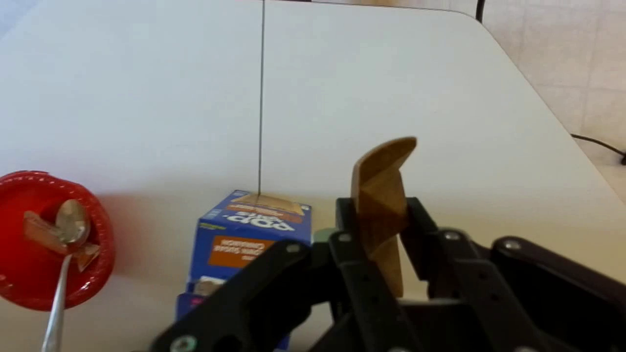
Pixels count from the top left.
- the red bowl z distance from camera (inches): 15
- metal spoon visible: 1
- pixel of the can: can not found
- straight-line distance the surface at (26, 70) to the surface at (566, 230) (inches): 25
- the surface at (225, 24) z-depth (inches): 15
